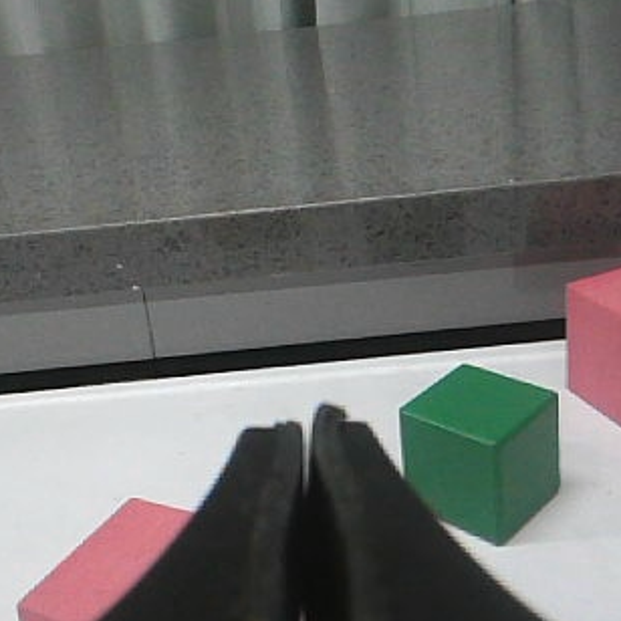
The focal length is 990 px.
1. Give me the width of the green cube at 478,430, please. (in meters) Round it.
Maybe 0.07 meters.
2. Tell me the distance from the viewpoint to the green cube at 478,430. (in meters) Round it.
It's 0.40 meters away.
